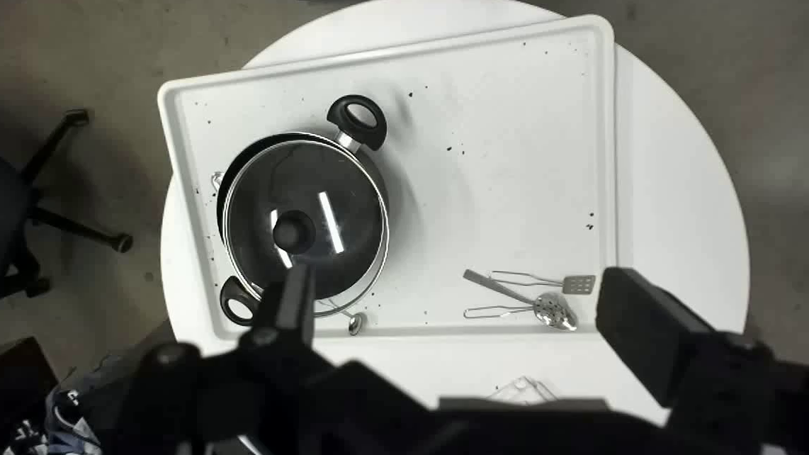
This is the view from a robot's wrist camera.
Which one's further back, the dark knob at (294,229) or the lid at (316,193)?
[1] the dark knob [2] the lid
[2]
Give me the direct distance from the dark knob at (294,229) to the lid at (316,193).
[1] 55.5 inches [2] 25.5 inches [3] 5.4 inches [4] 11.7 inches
[3]
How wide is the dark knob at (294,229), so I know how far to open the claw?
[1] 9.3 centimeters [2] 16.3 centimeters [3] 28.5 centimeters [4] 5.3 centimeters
[4]
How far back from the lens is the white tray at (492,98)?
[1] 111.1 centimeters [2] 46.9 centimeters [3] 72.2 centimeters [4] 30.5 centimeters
[3]
